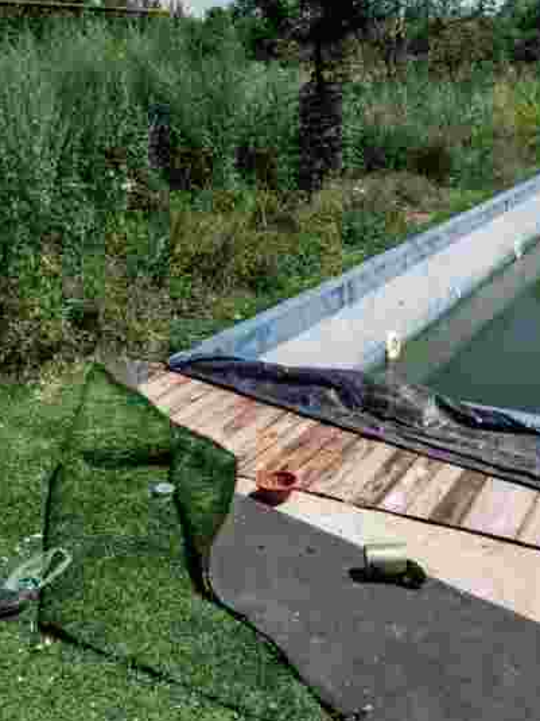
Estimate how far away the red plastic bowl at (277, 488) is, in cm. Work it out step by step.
Edges: (255, 488), (296, 488)
True size ≈ 17.5 cm
Size in pixels = 296 - 255 = 41 px
Focal length ≈ 780 px
Distance from the camera = focal length * true size / size in pixels = 780 * 17.5 / 41 = 332.9 cm
